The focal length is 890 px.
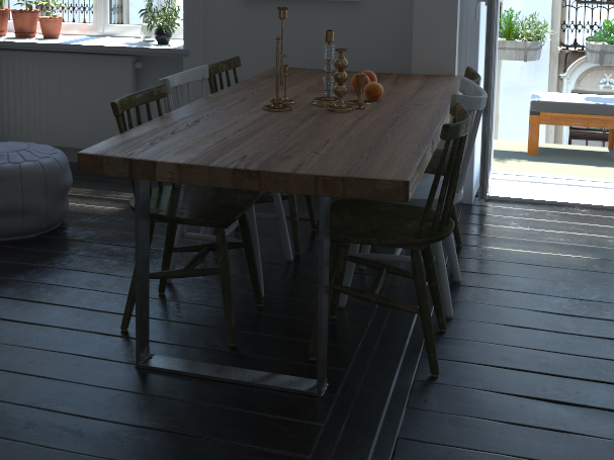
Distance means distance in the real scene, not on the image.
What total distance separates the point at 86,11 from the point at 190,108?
259cm

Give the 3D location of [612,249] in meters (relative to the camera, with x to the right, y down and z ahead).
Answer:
(1.39, 0.08, 4.25)

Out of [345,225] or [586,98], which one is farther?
[586,98]

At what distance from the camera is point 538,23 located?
617 cm

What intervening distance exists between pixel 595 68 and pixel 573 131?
966 mm

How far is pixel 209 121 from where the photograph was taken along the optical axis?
10.6 ft

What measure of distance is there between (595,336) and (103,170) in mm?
1830

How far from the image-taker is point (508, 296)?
3658mm

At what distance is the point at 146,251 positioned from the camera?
2.91 metres

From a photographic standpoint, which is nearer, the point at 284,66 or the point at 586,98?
the point at 284,66

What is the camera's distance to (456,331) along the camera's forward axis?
334 cm

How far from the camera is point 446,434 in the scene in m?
2.67

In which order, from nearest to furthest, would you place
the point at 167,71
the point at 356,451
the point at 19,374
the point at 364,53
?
the point at 356,451
the point at 19,374
the point at 364,53
the point at 167,71

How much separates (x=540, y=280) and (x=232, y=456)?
5.89ft

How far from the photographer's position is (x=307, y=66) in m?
4.92

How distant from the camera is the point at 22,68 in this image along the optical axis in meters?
5.38

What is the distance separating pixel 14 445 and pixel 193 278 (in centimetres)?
132

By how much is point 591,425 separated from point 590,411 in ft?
0.26

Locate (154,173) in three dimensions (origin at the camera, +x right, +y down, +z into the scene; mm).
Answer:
(-456, -166, 2659)

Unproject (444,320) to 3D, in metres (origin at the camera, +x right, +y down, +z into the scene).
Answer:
(0.49, 0.31, 3.31)

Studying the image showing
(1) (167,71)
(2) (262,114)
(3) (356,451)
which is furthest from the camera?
(1) (167,71)

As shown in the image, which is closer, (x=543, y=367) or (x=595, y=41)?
(x=543, y=367)

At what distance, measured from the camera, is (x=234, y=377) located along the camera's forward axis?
291cm
